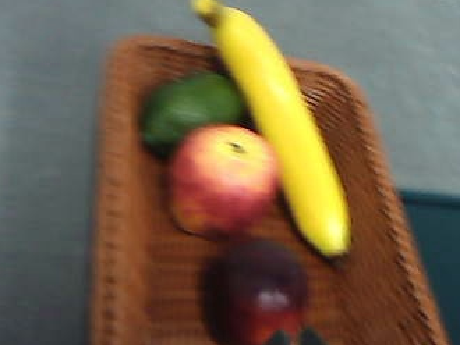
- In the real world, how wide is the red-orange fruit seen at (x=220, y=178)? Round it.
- 7 centimetres.
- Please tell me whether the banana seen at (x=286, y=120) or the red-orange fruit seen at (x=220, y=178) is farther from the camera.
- The banana.
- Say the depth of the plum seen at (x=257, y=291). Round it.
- 34 centimetres.
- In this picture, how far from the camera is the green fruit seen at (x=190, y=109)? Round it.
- 43 centimetres.
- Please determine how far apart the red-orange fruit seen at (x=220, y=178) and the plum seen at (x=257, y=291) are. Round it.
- 7 centimetres.
